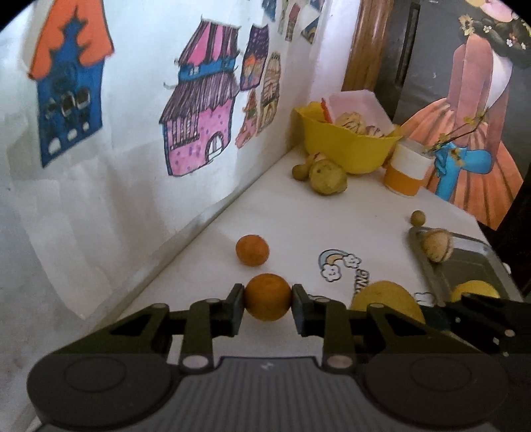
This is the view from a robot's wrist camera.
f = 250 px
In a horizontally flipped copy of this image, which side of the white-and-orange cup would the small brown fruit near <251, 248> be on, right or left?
Right

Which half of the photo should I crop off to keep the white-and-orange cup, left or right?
Left

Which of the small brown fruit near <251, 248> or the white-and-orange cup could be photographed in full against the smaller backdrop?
The small brown fruit

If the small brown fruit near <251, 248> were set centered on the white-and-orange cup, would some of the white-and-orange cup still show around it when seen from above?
Yes

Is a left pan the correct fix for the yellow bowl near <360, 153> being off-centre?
No

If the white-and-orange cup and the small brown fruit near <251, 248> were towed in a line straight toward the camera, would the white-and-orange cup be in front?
No

